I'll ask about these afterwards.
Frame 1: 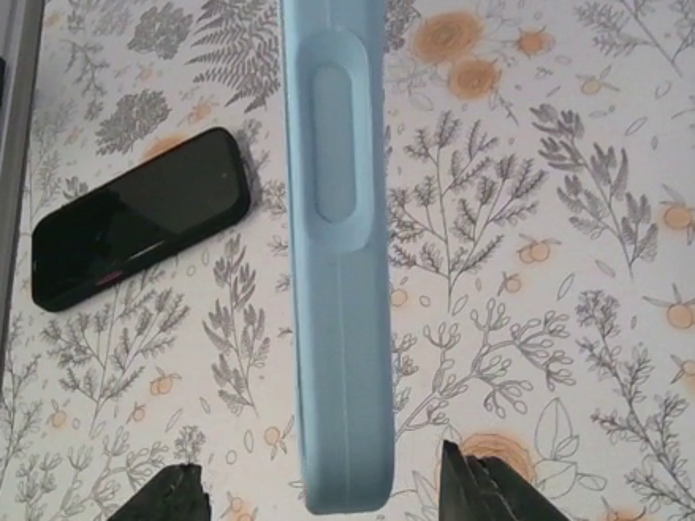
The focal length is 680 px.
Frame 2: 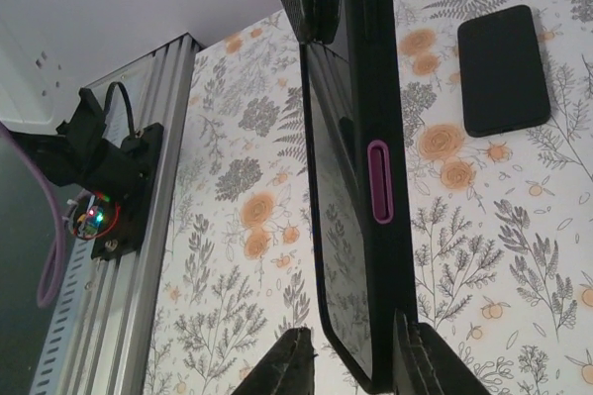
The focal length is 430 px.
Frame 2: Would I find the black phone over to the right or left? Right
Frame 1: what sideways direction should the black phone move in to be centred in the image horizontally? Right
